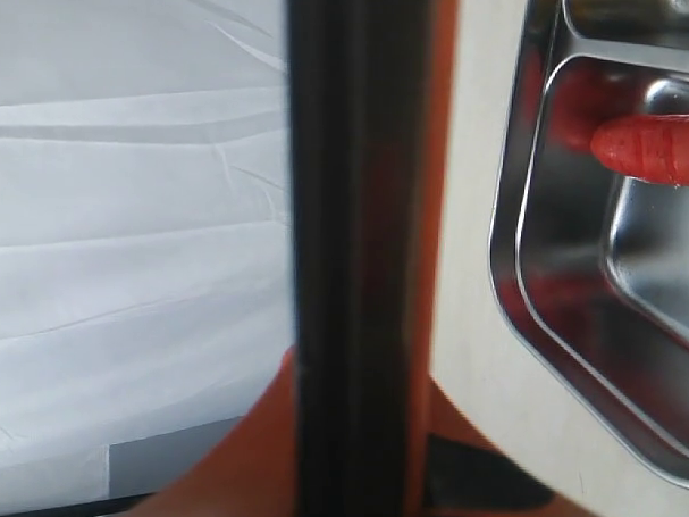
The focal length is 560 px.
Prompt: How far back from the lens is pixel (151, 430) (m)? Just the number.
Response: 0.740

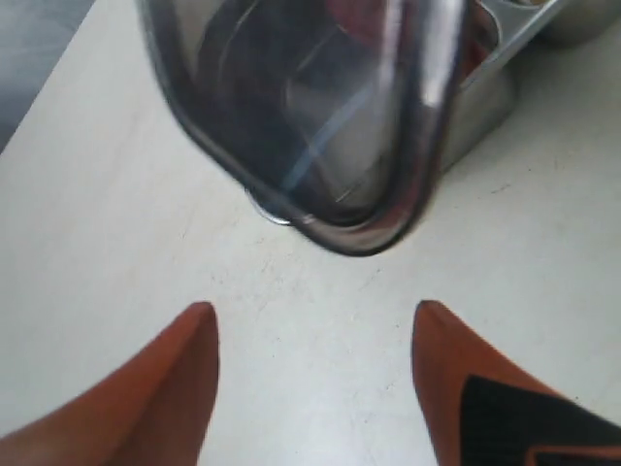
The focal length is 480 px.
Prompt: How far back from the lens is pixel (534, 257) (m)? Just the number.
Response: 0.206

